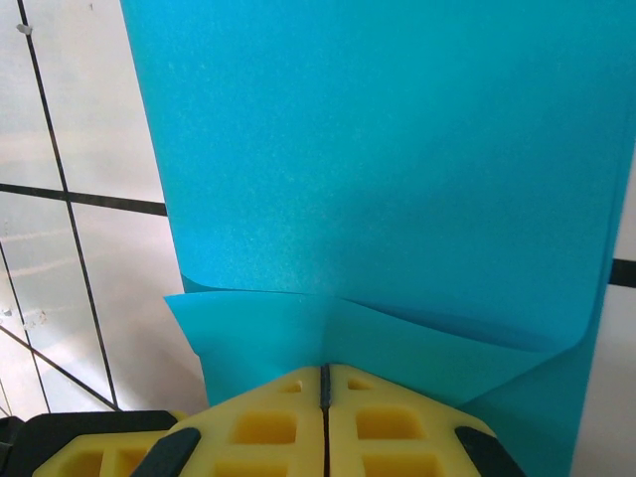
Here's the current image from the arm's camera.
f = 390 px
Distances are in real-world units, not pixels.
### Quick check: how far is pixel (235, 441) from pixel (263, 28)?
approx. 7.5 centimetres

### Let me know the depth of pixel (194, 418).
approx. 6.7 centimetres

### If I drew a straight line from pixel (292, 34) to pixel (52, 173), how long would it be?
approx. 13.1 centimetres

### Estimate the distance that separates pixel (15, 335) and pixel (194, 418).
approx. 25.4 centimetres

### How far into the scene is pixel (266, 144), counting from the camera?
approx. 8.3 centimetres

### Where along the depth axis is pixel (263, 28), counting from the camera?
approx. 7.5 centimetres

